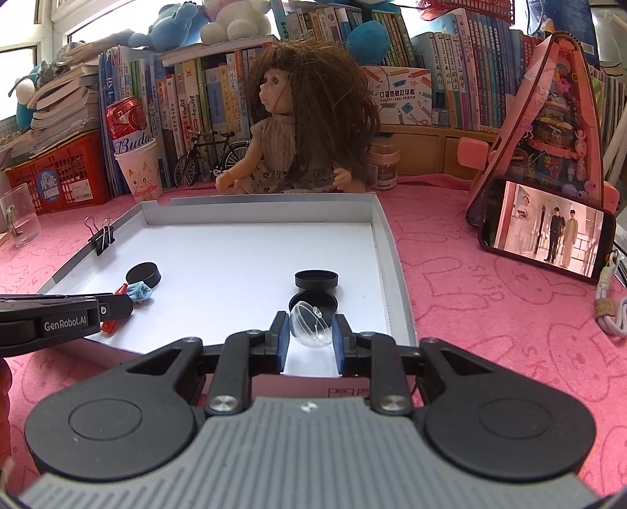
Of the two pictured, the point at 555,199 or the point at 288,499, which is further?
the point at 555,199

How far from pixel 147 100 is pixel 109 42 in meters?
0.180

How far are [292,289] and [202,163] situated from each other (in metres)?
0.351

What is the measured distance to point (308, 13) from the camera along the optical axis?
1.264 feet

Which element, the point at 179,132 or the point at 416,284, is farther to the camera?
the point at 179,132

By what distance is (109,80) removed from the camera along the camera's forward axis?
1.212ft

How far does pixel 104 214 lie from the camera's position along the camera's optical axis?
0.420 meters

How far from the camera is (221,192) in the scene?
1.195ft

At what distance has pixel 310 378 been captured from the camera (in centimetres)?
12.5

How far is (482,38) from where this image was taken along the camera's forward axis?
1.141 ft

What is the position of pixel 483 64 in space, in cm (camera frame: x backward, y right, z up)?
(-37.3, 30.7, 32.8)

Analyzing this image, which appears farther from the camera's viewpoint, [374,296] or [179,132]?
[179,132]

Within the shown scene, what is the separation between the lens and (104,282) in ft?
0.788

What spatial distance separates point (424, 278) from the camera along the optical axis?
23.8 centimetres

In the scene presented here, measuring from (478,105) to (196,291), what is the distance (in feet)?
1.709

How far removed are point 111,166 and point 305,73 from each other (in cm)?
42.6

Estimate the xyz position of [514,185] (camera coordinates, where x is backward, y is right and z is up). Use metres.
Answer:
(-0.244, 0.211, 0.066)

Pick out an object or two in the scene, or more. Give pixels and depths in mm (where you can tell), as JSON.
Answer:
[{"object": "clear plastic half-sphere", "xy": [310, 325]}, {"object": "light blue clip", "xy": [140, 293], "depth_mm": 211}, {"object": "black round lid", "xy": [143, 273], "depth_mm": 234}, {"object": "doll", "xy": [302, 129], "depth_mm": 336}, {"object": "phone", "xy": [547, 229], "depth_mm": 227}, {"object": "black binder clip", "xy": [102, 237], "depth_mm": 264}]
